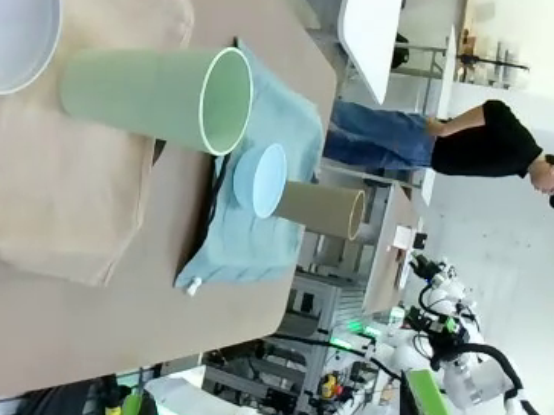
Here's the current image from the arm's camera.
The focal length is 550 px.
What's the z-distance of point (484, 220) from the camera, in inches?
About 171.4 inches
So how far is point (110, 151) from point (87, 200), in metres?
About 0.058 metres
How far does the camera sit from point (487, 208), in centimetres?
About 434.5 centimetres
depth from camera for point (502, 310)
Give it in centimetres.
About 429.9 centimetres
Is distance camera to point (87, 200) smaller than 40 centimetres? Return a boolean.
False
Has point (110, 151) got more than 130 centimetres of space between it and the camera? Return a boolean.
False
